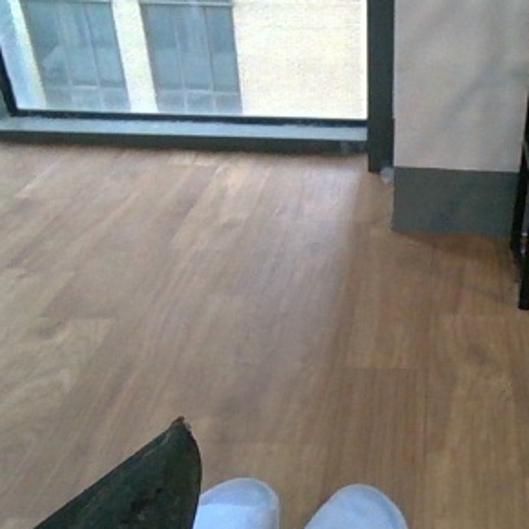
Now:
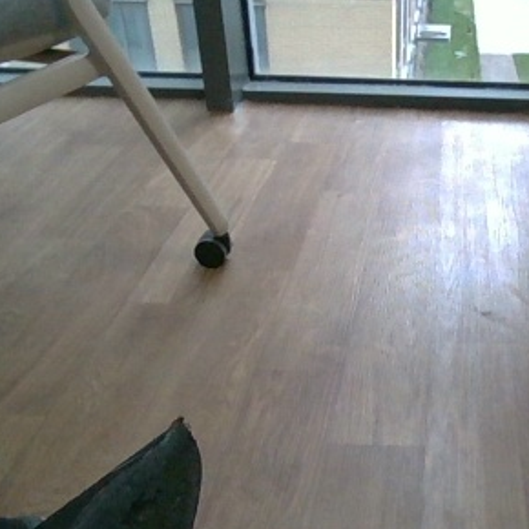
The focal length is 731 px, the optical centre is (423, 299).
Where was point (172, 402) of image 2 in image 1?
[171, 403]
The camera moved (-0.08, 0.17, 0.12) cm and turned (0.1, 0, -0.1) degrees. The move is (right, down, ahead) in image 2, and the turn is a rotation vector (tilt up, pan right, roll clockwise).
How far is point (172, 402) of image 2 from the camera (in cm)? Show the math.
In image 1: (171, 403)
Lens distortion: small
With the camera's turn undone = (171, 403) rotated by (-0.1, 0, 0.1) degrees = (171, 404)
Parallax in y = 404 - 402 = 2 px, too small to triangulate
Depth by eye: about 83.1 cm
